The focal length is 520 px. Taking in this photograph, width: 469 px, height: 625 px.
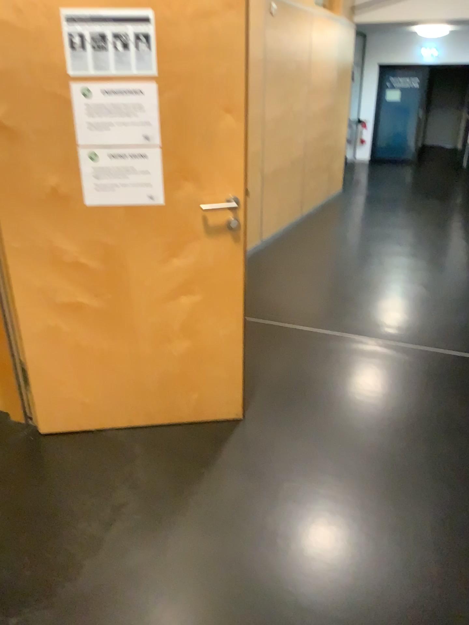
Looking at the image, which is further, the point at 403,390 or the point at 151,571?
the point at 403,390

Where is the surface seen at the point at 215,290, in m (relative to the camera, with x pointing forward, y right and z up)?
(2.18, -0.08, 0.06)

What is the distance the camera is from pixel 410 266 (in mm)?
4492

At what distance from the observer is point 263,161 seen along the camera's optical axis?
497 centimetres

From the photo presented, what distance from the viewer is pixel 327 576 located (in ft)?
5.48

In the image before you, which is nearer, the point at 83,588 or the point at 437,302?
the point at 83,588

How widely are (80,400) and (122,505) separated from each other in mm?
571

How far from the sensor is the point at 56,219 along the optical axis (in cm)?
198

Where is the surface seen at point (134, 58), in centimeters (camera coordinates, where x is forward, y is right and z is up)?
(177, -34, 84)

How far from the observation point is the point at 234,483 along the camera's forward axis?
6.73ft

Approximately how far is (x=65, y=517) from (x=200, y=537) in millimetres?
501

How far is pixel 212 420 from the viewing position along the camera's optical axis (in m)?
2.42

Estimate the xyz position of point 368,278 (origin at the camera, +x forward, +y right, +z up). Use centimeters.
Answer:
(416, 109, 22)

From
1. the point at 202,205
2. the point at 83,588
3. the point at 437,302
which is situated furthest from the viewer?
the point at 437,302

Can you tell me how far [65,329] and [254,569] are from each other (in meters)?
1.18

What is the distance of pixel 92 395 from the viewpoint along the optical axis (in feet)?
7.64

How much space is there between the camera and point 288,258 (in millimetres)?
4609

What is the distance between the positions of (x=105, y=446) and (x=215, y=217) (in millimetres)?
1093

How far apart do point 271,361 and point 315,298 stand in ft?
3.26

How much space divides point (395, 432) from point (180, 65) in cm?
175

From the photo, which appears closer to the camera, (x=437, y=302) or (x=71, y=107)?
(x=71, y=107)

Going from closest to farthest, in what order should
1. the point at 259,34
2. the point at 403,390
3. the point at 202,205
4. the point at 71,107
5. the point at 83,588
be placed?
the point at 83,588, the point at 71,107, the point at 202,205, the point at 403,390, the point at 259,34

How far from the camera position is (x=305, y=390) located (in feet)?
8.63
